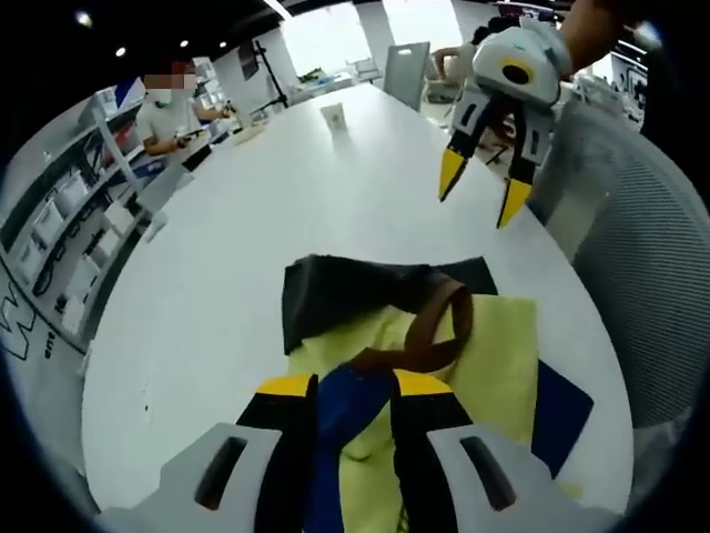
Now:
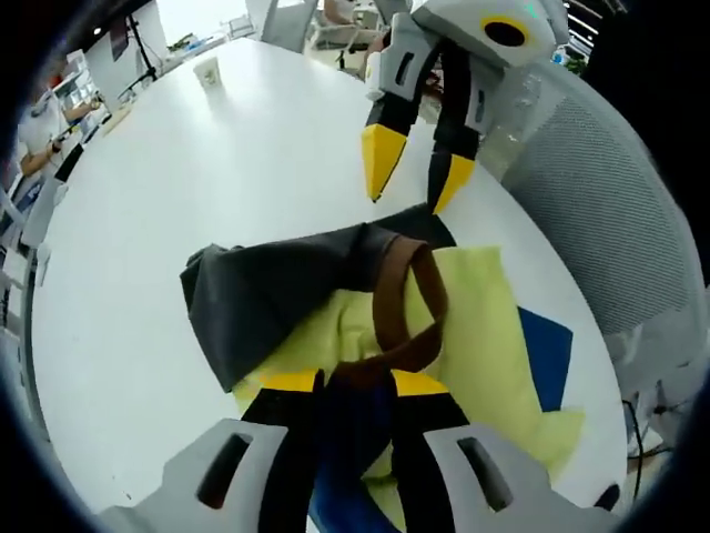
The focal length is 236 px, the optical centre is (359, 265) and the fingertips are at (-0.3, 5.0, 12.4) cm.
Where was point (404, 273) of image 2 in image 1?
[442, 307]
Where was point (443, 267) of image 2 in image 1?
[478, 308]
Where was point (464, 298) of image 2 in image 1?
[489, 337]
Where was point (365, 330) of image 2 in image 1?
[399, 338]
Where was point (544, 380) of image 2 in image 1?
[545, 438]
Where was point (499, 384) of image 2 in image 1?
[495, 421]
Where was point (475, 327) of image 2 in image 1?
[490, 363]
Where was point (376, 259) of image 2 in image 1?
[426, 291]
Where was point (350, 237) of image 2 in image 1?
[412, 270]
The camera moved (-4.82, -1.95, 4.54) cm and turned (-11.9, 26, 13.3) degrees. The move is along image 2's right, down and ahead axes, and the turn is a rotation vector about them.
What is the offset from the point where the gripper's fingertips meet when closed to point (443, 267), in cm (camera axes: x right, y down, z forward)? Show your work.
Same point in image 1: (478, 308)
Lens distortion: too large to triangulate
Estimated depth ≈ 16.3 cm
Right of the camera ≈ 6.1 cm
Down from the camera ≈ 0.1 cm
Offset = (right, down, depth) - fingertips = (6.1, 0.1, 16.3) - (-0.3, 5.0, 12.4) = (6.4, -4.9, 3.9) cm
Would the fingertips close on that exact spot? no
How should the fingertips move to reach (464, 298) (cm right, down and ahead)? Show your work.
Same point in image 1: (489, 337)
Lens distortion: too large to triangulate
Estimated depth ≈ 15.7 cm
Right of the camera ≈ 7.6 cm
Down from the camera ≈ 2.4 cm
Offset = (right, down, depth) - fingertips = (7.6, 2.4, 15.7) - (-0.3, 5.0, 12.4) = (7.9, -2.6, 3.3) cm
Would the fingertips close on that exact spot? no
